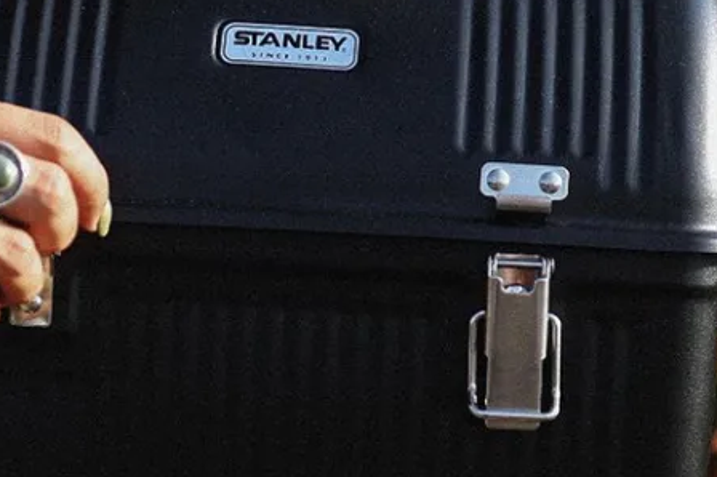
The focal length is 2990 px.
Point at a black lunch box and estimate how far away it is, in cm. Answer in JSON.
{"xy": [324, 248], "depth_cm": 106.3}
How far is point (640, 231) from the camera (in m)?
1.05
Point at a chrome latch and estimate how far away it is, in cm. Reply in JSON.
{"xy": [516, 346], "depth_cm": 105.8}
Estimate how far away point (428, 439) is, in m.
1.07
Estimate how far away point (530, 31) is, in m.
1.08
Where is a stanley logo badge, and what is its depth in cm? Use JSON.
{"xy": [288, 45], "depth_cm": 108.6}
